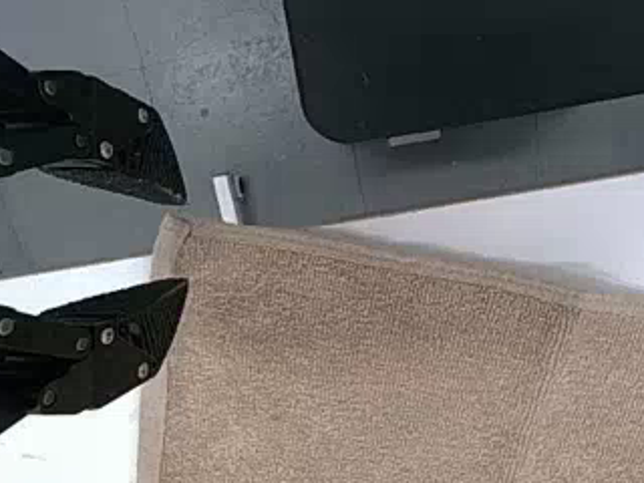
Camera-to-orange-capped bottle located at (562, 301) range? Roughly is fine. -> I can't see the orange-capped bottle here.
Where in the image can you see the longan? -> I can't answer that: there isn't a longan in the photo.
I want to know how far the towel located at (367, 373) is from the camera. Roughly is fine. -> 8 inches
